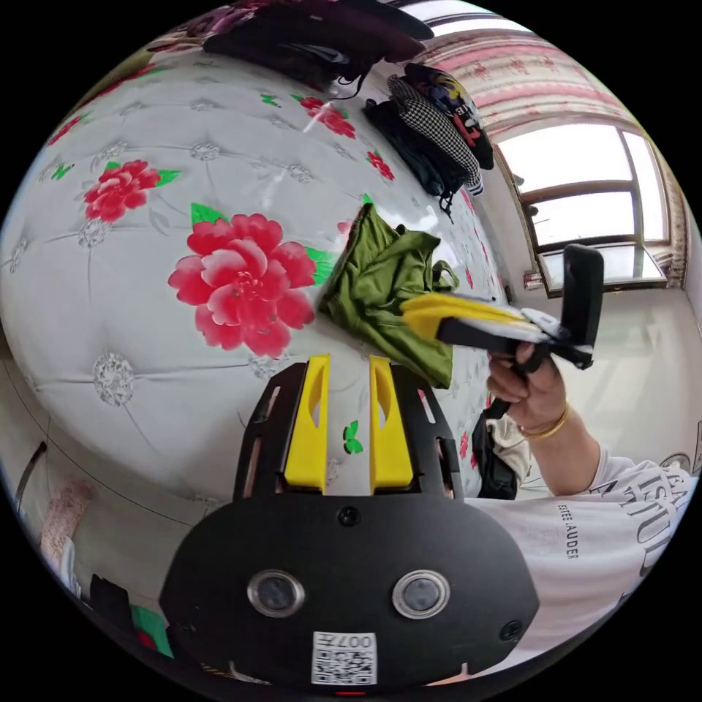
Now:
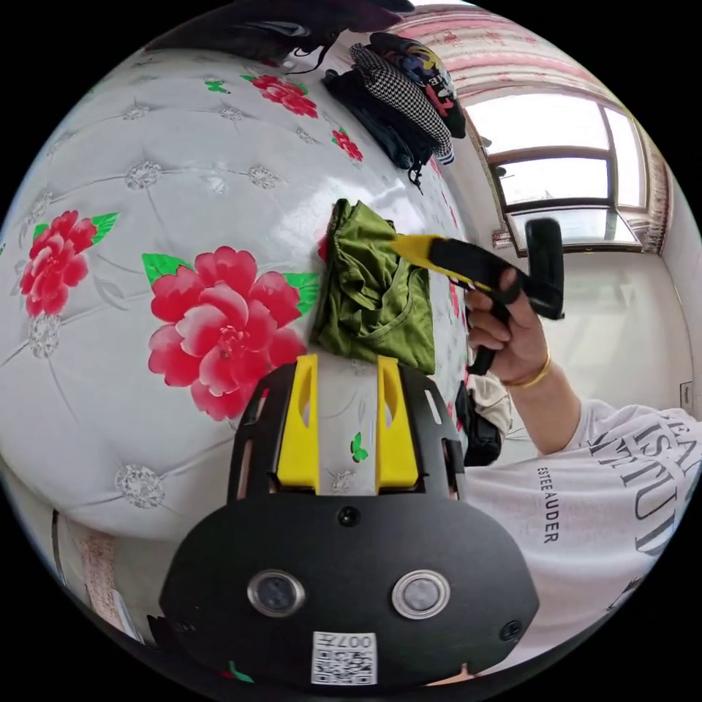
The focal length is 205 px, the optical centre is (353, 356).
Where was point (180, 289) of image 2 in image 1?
[215, 234]
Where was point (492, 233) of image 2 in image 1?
[523, 274]
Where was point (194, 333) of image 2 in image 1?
[215, 268]
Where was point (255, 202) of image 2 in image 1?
[291, 190]
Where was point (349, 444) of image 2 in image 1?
[342, 428]
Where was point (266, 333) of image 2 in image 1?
[278, 288]
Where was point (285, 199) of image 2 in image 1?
[317, 194]
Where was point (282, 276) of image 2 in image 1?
[303, 248]
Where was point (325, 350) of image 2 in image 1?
[332, 321]
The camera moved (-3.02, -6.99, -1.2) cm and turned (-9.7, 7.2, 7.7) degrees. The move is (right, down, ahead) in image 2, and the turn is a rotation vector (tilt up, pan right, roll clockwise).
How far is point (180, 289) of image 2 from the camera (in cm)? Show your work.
Same point in image 1: (215, 234)
Lens distortion: too large to triangulate
Estimated depth ~ 12.9 cm
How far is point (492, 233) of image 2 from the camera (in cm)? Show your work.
Same point in image 1: (523, 274)
Lens distortion: too large to triangulate
Estimated depth ~ 181.3 cm
